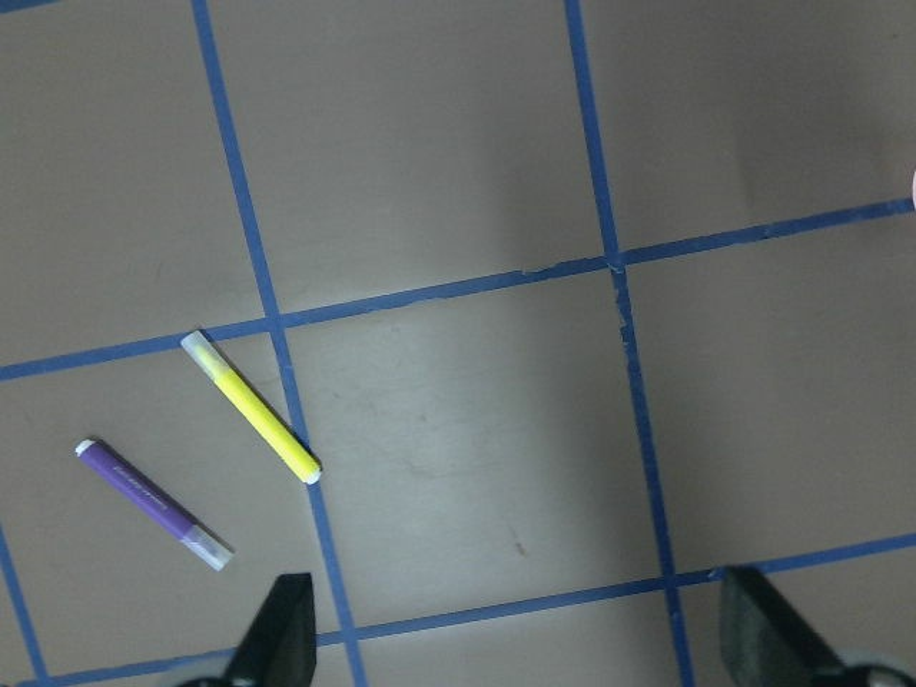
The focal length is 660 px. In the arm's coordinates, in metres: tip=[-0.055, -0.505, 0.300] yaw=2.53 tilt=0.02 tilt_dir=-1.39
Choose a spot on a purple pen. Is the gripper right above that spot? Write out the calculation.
Purple pen: at (116, 471)
Spot straight below the gripper: (490, 385)
Gap right in the image ≈ -0.267 m
Gap up in the image ≈ -0.055 m
Image right, in the arm's axes = (cos(yaw), sin(yaw)) = (cos(2.53), sin(2.53)) = (-0.819, 0.574)
Image up, in the arm's axes = (-sin(yaw), cos(yaw)) = (-0.574, -0.819)
Move = gap right * image right + gap up * image up = -0.267 * (-0.819, 0.574) + (-0.055) * (-0.574, -0.819) = (0.250, -0.108) m
Target = tip + move = (-0.055, -0.505) + (0.250, -0.108) = (0.195, -0.613) m
Length of the move = sqrt(0.250^2 + (-0.108)^2) = 0.272 m
Lined up (within 0.02 m)? 0.272 >= 0.02, so no
